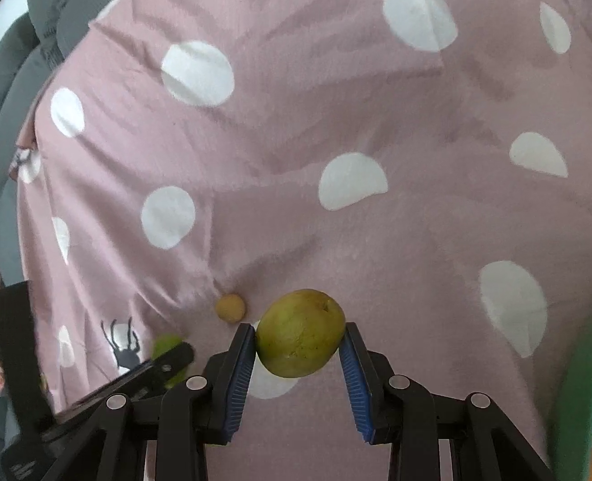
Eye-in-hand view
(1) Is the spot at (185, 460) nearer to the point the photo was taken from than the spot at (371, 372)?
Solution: Yes
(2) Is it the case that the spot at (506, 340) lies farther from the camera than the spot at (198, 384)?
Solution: Yes
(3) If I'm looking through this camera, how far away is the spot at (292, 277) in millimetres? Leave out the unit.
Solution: 233
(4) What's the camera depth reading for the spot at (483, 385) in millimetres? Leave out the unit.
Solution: 111
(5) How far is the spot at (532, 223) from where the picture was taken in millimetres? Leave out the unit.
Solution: 154
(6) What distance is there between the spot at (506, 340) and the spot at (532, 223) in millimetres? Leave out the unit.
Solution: 104
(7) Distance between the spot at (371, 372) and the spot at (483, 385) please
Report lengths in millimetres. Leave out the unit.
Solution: 91
